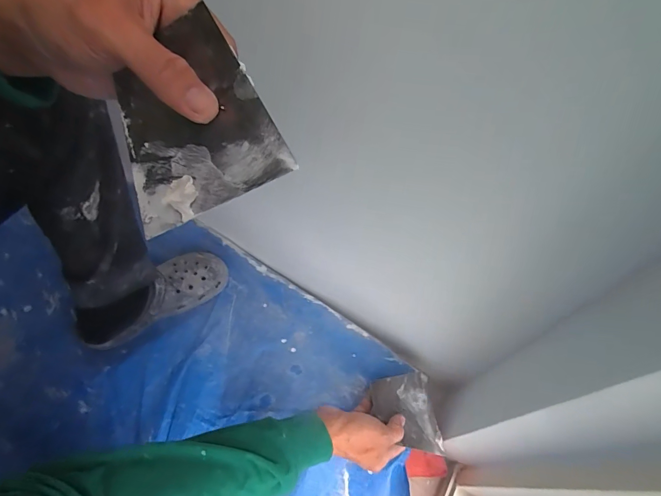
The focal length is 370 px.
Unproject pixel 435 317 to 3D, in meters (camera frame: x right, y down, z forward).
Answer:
(0.155, 0.102, 0.548)

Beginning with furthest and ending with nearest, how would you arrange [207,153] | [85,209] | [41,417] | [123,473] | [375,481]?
[41,417] → [375,481] → [85,209] → [123,473] → [207,153]

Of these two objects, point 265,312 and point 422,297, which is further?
point 265,312

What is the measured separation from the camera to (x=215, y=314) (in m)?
0.674

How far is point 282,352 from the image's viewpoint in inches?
24.65

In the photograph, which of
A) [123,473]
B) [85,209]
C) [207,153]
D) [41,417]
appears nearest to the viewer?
[207,153]

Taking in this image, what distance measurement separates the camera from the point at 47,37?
18.0cm

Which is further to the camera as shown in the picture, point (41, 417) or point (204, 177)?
point (41, 417)

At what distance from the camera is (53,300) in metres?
0.682

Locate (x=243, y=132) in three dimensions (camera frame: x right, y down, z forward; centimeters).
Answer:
(-4.5, -6.0, 19.2)

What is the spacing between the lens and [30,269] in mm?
696

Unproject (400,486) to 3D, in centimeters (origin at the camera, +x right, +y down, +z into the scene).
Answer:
(9.9, 33.9, 52.8)

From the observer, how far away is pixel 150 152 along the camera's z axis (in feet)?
0.708

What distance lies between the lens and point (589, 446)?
277mm

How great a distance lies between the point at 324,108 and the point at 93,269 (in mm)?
375

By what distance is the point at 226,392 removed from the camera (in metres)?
0.601

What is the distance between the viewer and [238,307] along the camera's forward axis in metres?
0.683

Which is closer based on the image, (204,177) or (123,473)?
(204,177)

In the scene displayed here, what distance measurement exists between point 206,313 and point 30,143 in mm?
396

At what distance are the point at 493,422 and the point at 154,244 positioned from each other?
65.2 cm

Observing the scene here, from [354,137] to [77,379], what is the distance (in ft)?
1.864

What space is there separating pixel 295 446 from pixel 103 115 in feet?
1.386

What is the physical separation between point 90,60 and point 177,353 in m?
0.538
